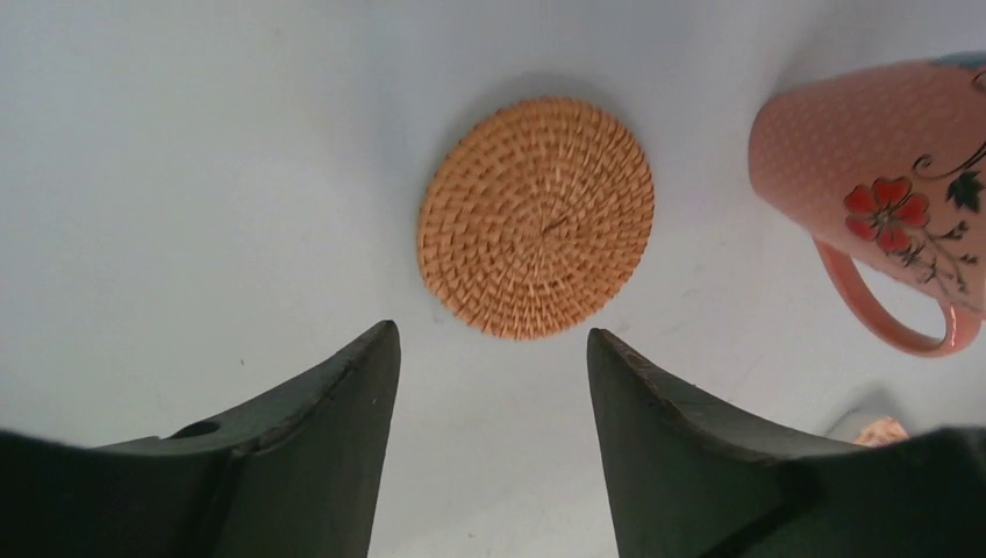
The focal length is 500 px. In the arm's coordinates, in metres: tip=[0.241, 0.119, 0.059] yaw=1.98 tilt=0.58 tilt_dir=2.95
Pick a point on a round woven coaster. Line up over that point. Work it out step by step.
Round woven coaster: at (535, 220)
Spot straight below the gripper: (444, 278)
Gap right in the image ≈ 0.037 m
Gap up in the image ≈ 0.020 m
Image right, in the arm's axes = (cos(yaw), sin(yaw)) = (cos(1.98), sin(1.98)) = (-0.398, 0.917)
Image up, in the arm's axes = (-sin(yaw), cos(yaw)) = (-0.917, -0.398)
Move = gap right * image right + gap up * image up = 0.037 * (-0.398, 0.917) + 0.020 * (-0.917, -0.398) = (-0.033, 0.026) m
New position = tip + move = (0.241, 0.119) + (-0.033, 0.026) = (0.208, 0.145) m
Length of the move = sqrt((-0.033)^2 + 0.026^2) = 0.042 m
Lined up before the move (within 0.02 m)? 0.042 >= 0.02, so no
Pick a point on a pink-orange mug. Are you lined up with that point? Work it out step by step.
Pink-orange mug: at (867, 140)
Spot straight below the gripper: (444, 278)
Gap right in the image ≈ 0.132 m
Gap up in the image ≈ 0.054 m
Image right, in the arm's axes = (cos(yaw), sin(yaw)) = (cos(1.98), sin(1.98)) = (-0.398, 0.917)
Image up, in the arm's axes = (-sin(yaw), cos(yaw)) = (-0.917, -0.398)
Move = gap right * image right + gap up * image up = 0.132 * (-0.398, 0.917) + 0.054 * (-0.917, -0.398) = (-0.102, 0.100) m
New position = tip + move = (0.241, 0.119) + (-0.102, 0.100) = (0.139, 0.219) m
Length of the move = sqrt((-0.102)^2 + 0.100^2) = 0.143 m
Lined up (within 0.02 m)? 0.143 >= 0.02, so no
